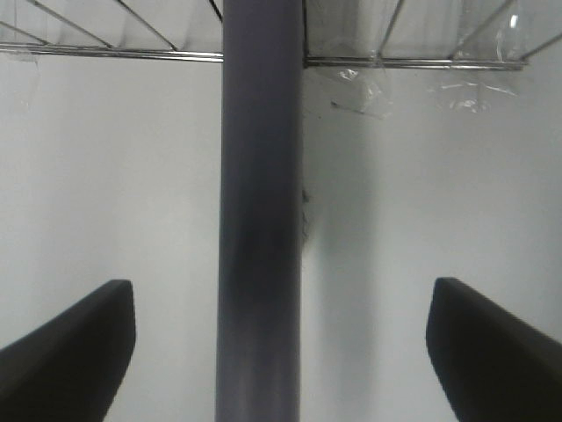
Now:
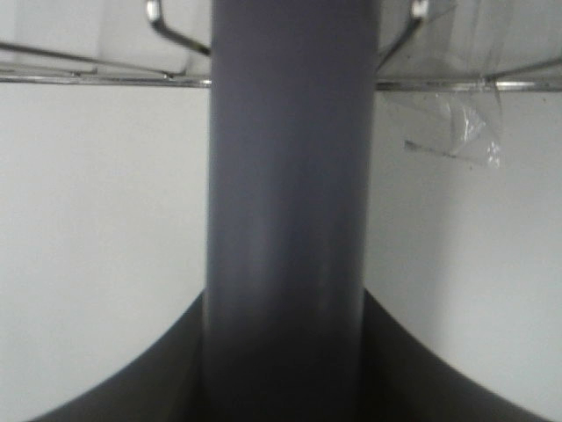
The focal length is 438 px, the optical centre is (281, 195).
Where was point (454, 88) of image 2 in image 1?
[358, 65]
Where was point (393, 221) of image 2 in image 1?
[323, 160]
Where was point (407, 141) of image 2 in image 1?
[332, 102]
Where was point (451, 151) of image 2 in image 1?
[360, 109]
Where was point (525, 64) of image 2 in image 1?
[403, 51]
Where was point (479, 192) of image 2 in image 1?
[379, 138]
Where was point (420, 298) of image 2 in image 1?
[343, 217]
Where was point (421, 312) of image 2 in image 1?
[344, 228]
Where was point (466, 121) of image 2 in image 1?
[368, 88]
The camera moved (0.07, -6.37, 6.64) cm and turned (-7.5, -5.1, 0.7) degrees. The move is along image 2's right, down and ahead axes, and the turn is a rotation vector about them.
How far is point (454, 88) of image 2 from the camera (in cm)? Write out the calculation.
Match in image 1: (358, 65)
Lens distortion: small
Corrected for the turn = (358, 65) rotated by (7.5, 5.1, -0.7) degrees = (402, -5)
Parallax in y = -5 - 88 = -93 px
Pixels from centre = -5 - 195 = -200 px
Depth = (focal length × move down - pixels from centre × move ahead) / parallax = (438 × (-6.37) - (-200) × 6.64) / (-93) = (-2790.06 - (-1328)) / (-93) = -1462.06 / (-93) = 15.7 cm
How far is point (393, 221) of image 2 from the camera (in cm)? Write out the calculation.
Match in image 1: (323, 160)
Lens distortion: small
Corrected for the turn = (323, 160) rotated by (7.5, 5.1, -0.7) degrees = (363, 100)
Parallax in y = 100 - 221 = -121 px
Pixels from centre = 100 - 195 = -95 px
Depth = (focal length × move down - pixels from centre × move ahead) / parallax = (438 × (-6.37) - (-95) × 6.64) / (-121) = (-2790.06 - (-630.8)) / (-121) = -2159.26 / (-121) = 17.8 cm
